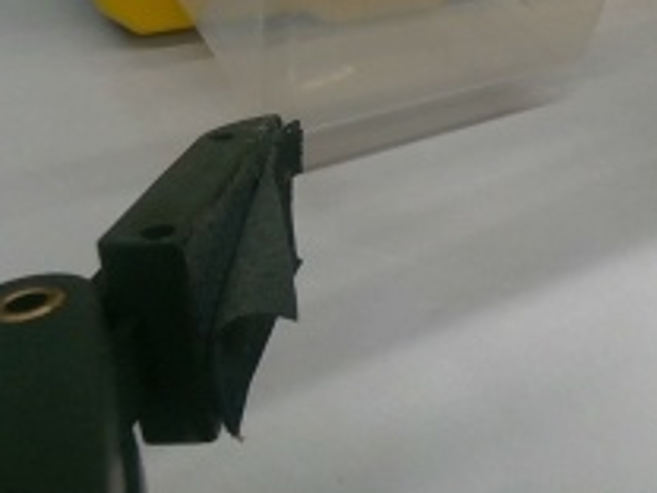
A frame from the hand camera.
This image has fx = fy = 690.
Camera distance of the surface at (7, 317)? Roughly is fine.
The depth is 8cm.
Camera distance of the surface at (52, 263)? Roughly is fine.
The depth is 18cm.
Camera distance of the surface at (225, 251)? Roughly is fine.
The depth is 9cm.
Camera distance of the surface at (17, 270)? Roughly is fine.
The depth is 18cm.
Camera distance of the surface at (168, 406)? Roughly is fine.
The depth is 9cm.
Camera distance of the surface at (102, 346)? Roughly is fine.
The depth is 7cm.
